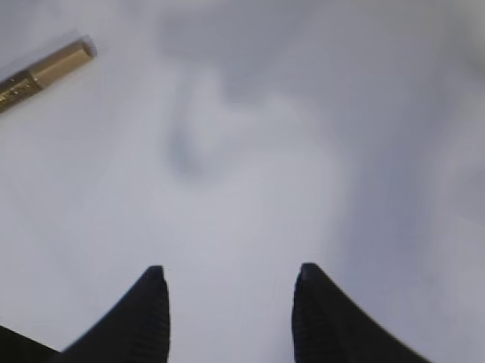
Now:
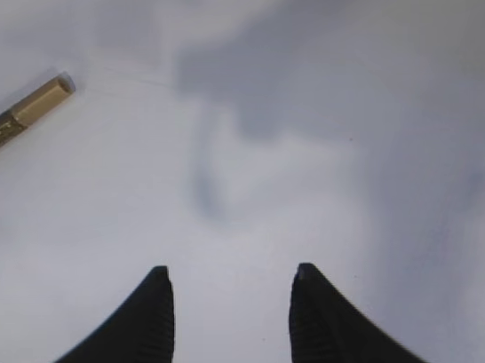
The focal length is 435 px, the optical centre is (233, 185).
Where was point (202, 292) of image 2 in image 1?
[208, 261]
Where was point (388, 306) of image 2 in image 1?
[379, 283]
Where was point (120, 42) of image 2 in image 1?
[146, 9]
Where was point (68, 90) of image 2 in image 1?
[90, 54]
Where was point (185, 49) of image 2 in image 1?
[211, 23]
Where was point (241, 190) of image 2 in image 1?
[254, 167]
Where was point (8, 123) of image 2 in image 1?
[25, 83]
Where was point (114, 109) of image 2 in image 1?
[134, 77]
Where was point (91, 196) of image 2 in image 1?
[105, 162]
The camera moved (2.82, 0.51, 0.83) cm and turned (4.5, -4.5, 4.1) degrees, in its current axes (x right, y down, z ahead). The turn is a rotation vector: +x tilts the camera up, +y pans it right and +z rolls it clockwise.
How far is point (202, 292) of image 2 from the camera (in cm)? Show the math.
Match in image 1: (208, 261)
Lens distortion: small
Corrected for the turn = (208, 261) rotated by (-4.5, 4.5, -4.1) degrees = (249, 297)
Disparity in x = 249 - 202 = 47 px
Pixels from centre = 249 - 233 = 16 px
Depth = (focal length * move right - pixels from centre * move ahead) / disparity = (435 * 2.82 - 16 * 0.83) / 47 = (1226.7 - 13.28) / 47 = 1213.42 / 47 = 25.8 cm
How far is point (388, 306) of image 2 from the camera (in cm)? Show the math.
Match in image 1: (379, 283)
Lens distortion: small
Corrected for the turn = (379, 283) rotated by (-4.5, 4.5, -4.1) degrees = (430, 311)
Disparity in x = 430 - 388 = 42 px
Pixels from centre = 430 - 233 = 197 px
Depth = (focal length * move right - pixels from centre * move ahead) / disparity = (435 * 2.82 - 197 * 0.83) / 42 = (1226.7 - 163.51) / 42 = 1063.19 / 42 = 25.3 cm
